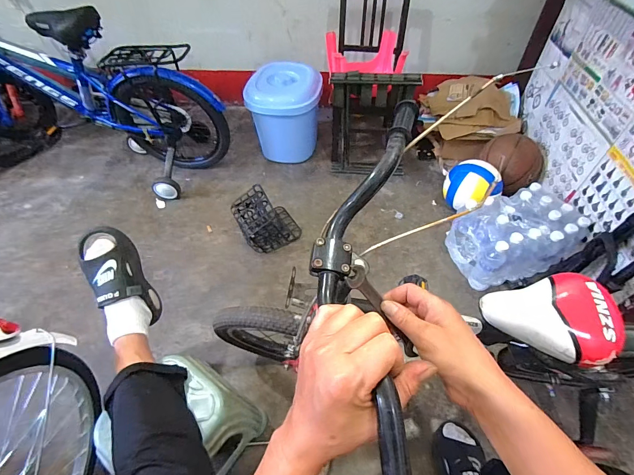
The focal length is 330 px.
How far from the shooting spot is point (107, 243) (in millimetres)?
752

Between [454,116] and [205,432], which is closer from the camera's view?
[205,432]

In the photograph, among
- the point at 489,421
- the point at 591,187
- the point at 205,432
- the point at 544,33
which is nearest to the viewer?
the point at 489,421

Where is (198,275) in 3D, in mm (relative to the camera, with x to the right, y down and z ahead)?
(-416, 137, 1189)

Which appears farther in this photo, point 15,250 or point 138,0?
point 138,0

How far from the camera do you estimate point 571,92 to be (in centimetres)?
111.9

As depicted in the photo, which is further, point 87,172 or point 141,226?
point 87,172

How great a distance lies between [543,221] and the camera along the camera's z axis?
1019 mm

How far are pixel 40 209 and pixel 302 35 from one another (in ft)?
4.495

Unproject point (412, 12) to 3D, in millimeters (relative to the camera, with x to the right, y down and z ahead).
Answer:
(420, -988, 1424)

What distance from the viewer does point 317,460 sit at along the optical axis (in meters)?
0.266

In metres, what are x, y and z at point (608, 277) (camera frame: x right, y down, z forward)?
(0.753, 0.104, 0.816)

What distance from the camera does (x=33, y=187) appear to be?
1.533 meters

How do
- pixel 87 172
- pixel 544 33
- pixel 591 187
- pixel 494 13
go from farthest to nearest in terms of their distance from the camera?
pixel 87 172
pixel 494 13
pixel 544 33
pixel 591 187

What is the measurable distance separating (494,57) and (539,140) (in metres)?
0.519

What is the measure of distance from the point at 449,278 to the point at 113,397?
0.985 metres

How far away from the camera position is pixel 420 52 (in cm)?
153.2

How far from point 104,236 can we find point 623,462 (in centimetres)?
132.9

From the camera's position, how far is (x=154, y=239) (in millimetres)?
1278

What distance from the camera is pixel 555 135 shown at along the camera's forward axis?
1198 millimetres

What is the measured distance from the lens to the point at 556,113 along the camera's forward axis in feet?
3.941

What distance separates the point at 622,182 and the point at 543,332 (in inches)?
29.34

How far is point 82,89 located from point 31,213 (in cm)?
56.2
